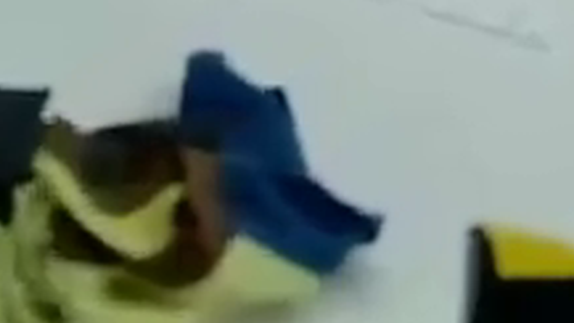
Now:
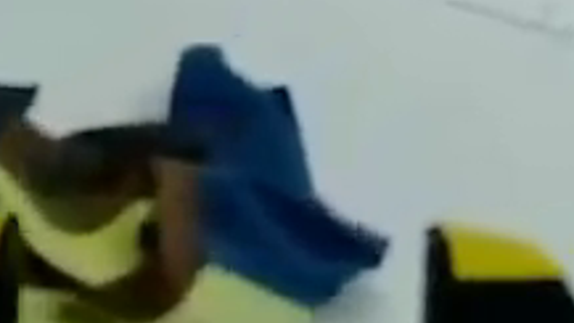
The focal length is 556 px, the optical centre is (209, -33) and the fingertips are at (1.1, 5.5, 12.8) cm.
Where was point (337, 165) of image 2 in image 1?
[330, 158]
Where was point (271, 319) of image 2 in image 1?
[288, 284]
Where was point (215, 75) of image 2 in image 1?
[220, 77]
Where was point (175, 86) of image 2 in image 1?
[184, 87]
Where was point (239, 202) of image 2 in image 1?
[257, 185]
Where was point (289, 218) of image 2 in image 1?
[298, 199]
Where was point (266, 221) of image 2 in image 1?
[279, 201]
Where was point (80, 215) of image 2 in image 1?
[119, 199]
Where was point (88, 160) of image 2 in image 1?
[114, 152]
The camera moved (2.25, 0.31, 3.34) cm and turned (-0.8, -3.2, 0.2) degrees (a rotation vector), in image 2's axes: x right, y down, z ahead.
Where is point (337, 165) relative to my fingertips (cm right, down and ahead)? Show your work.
Same point in image 1: (330, 158)
Lens distortion: significant, but it mostly cancels in the depth
With the camera's turn undone = (330, 158) rotated by (0.8, 3.2, -0.2) degrees = (363, 151)
Disparity in x = 363 − 337 = 26 px
Pixels from centre = 363 − 209 = 154 px
Depth = (focal length × move right − pixels from centre × move ahead) / disparity = (556 × 2.25 − 154 × 3.34) / 26 = (1251 − 514.36) / 26 = 736.64 / 26 = 28.3 cm
Right of the camera ≈ 6.9 cm
Down from the camera ≈ 10.7 cm
From the fingertips = (right, down, depth) − fingertips = (6.9, 10.7, 28.3) − (1.1, 5.5, 12.8) = (5.8, 5.2, 15.5) cm
Between the fingers? no
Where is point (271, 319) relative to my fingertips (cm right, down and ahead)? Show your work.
Same point in image 1: (288, 284)
Lens distortion: significant, but it mostly cancels in the depth
With the camera's turn undone = (288, 284) rotated by (0.8, 3.2, -0.2) degrees = (320, 276)
Disparity in x = 320 − 271 = 49 px
Pixels from centre = 320 − 209 = 111 px
Depth = (focal length × move right − pixels from centre × move ahead) / disparity = (556 × 2.25 − 111 × 3.34) / 49 = (1251 − 370.74) / 49 = 880.26 / 49 = 18.0 cm
Right of the camera ≈ 2.3 cm
Down from the camera ≈ 13.3 cm
From the fingertips = (right, down, depth) − fingertips = (2.3, 13.3, 18.0) − (1.1, 5.5, 12.8) = (1.2, 7.8, 5.2) cm
Between the fingers? no
